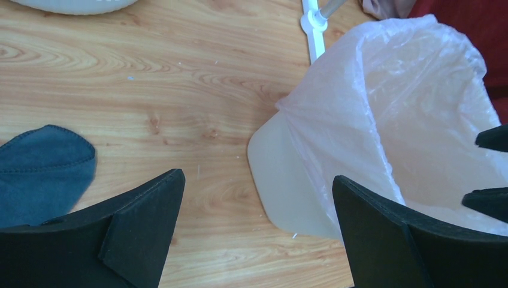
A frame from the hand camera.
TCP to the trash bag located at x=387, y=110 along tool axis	19 centimetres.
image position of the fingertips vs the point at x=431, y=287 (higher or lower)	Higher.
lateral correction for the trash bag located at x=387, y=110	Right.
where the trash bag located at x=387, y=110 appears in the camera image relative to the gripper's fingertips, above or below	Above.
